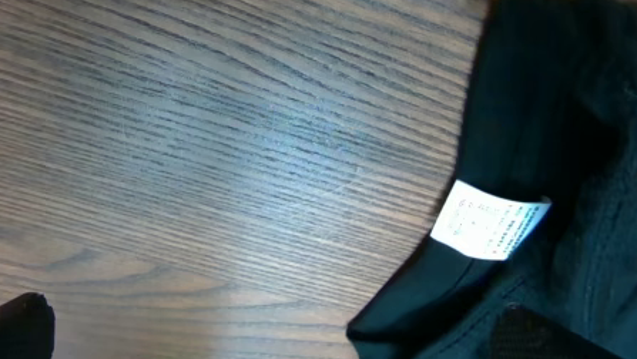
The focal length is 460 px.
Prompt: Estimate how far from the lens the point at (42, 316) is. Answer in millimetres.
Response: 88 mm

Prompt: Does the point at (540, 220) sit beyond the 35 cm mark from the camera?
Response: nope

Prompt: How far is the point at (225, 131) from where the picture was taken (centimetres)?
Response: 14.9 cm

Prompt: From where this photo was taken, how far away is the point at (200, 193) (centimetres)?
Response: 16.6 cm

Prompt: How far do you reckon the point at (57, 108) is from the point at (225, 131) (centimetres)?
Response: 5.5 cm

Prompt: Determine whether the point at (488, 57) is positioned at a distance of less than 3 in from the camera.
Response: nope

